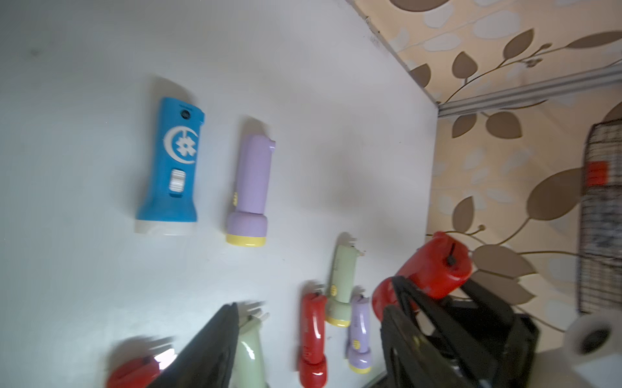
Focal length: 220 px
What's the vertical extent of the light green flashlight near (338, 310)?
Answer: ~42 mm
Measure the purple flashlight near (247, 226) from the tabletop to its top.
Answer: ~43 mm
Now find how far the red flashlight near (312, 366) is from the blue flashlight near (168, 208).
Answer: ~295 mm
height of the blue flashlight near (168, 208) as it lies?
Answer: ~45 mm
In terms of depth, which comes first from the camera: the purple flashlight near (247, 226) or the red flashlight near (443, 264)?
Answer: the red flashlight
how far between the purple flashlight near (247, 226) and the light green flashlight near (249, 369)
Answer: ~160 mm
